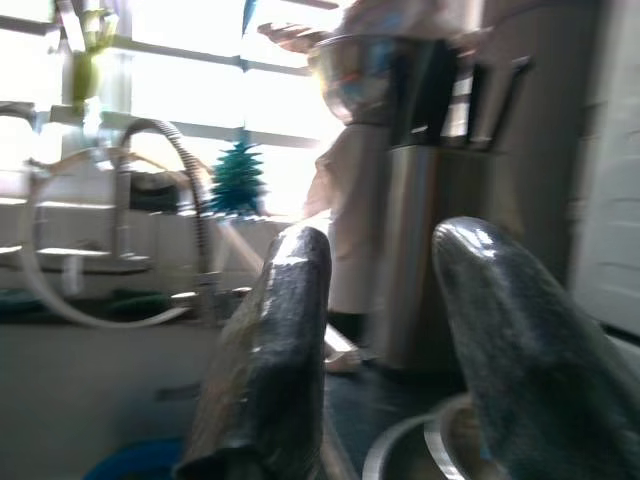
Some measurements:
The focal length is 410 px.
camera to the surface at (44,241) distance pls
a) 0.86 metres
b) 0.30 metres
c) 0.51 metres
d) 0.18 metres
c

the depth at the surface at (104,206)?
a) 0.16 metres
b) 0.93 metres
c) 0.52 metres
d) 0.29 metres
c

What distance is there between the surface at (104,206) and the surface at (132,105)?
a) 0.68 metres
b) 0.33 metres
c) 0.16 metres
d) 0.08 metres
c

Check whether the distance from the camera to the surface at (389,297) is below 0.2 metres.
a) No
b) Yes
a

